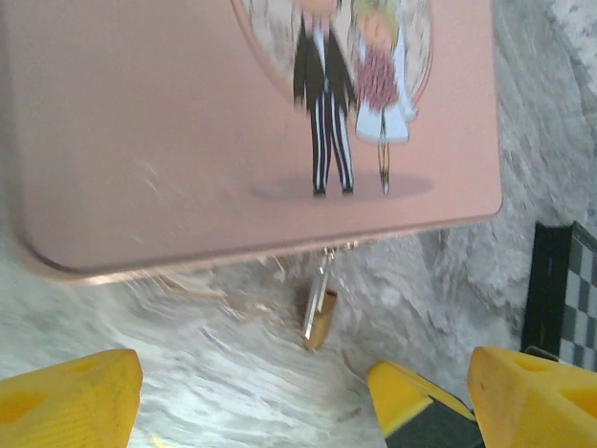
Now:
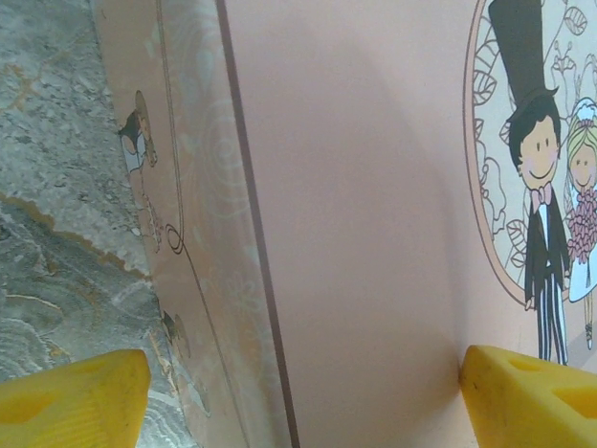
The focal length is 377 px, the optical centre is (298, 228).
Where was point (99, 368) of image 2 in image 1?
on the gripper
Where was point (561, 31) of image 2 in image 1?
out of view
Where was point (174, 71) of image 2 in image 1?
out of view
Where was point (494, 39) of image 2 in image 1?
out of view
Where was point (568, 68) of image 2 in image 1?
out of view
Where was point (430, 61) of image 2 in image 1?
out of view
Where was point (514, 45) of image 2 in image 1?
out of view
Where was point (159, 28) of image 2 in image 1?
out of view
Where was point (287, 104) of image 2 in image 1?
out of view
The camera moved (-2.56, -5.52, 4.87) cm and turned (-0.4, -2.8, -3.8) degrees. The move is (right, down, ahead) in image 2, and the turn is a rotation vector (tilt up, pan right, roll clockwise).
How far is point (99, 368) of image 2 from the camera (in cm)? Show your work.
Same point in image 1: it moves with the camera, so can't triangulate
Depth by eye ≈ 8.0 cm
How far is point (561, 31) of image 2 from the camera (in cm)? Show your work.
Same point in image 1: out of view, so can't triangulate
Depth by eye ≈ 11.3 cm
